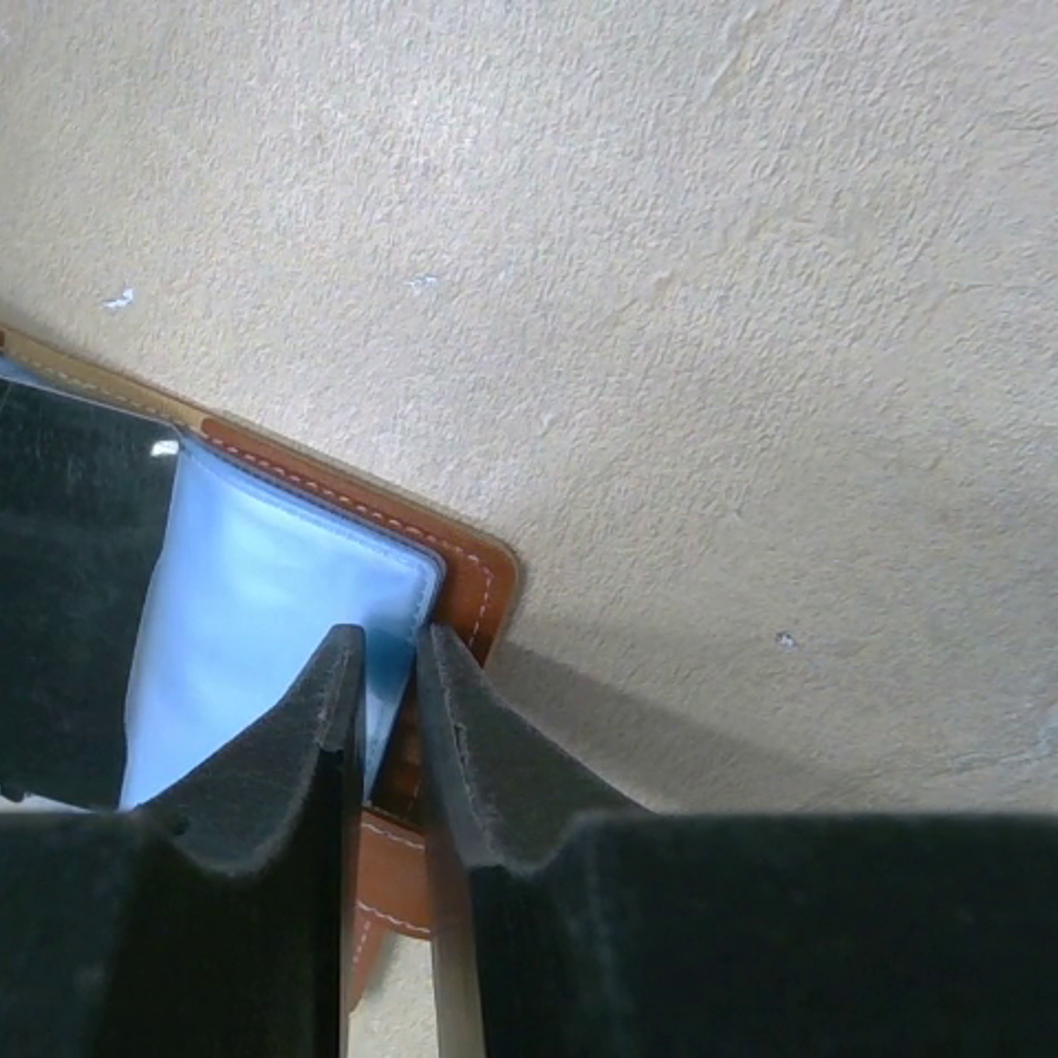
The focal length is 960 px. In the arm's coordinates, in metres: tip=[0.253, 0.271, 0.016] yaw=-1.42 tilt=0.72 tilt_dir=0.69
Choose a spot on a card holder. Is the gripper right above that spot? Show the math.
Card holder: pixel (472, 591)
Going straight down, the gripper lands at: (396, 636)
Gap right in the image ≈ 0.012 m
Gap up in the image ≈ 0.008 m
Image right, in the arm's axes = (cos(yaw), sin(yaw)) = (cos(-1.42), sin(-1.42)) = (0.150, -0.989)
Image up, in the arm's axes = (-sin(yaw), cos(yaw)) = (0.989, 0.150)
Move = gap right × image right + gap up × image up = 0.012 × (0.150, -0.989) + 0.008 × (0.989, 0.150) = (0.010, -0.011) m
Goal = tip + move = (0.253, 0.271) + (0.010, -0.011) = (0.263, 0.260) m
Distance to move = √(0.010² + (-0.011)²) = 0.015 m
Lined up (within 0.02 m)? 0.015 < 0.02, so yes
